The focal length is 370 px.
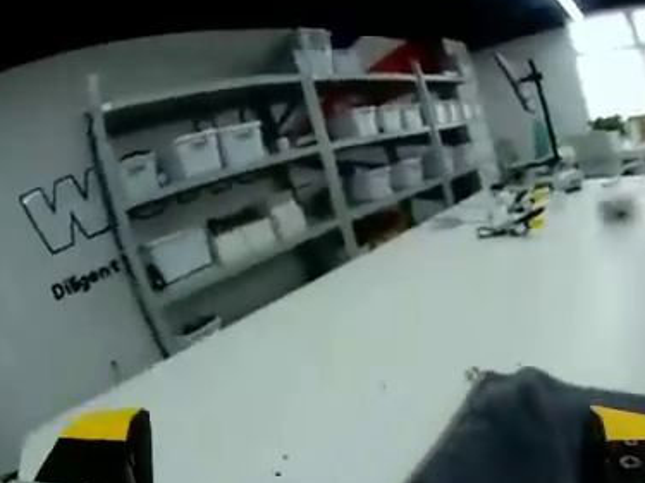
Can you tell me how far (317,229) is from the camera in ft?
8.651

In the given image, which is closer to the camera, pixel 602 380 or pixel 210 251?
pixel 602 380

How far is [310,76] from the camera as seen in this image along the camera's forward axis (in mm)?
2499

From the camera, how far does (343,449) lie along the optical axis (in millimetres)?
427

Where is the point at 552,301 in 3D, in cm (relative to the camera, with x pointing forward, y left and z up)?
(59.9, -44.3, -11.5)

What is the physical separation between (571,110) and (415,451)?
576.5 centimetres

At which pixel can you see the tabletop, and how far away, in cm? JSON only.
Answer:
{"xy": [374, 327], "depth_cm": 75.2}

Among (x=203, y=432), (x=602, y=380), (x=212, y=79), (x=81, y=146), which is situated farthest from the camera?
(x=212, y=79)

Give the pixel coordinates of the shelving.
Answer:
(288, 169)

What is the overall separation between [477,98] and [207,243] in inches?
168.53

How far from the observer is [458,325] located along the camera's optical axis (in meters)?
0.646

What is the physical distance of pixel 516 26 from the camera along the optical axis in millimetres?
4446

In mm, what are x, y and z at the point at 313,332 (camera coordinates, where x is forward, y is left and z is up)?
(821, 22, -208)

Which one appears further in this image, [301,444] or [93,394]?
[93,394]

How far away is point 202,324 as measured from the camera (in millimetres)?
2485

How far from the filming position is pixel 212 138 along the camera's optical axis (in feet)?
6.774

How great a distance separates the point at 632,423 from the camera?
6.6 centimetres

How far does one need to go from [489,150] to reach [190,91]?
424.3 cm

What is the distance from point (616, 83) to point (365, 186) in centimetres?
427.1
